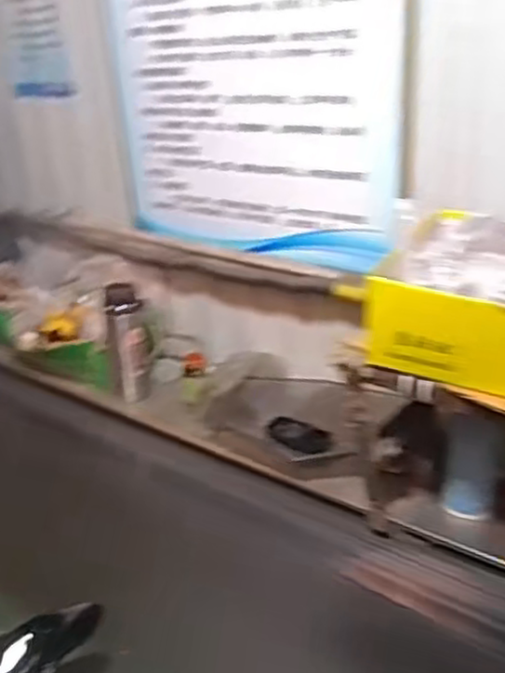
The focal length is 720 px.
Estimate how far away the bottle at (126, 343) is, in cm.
139.6
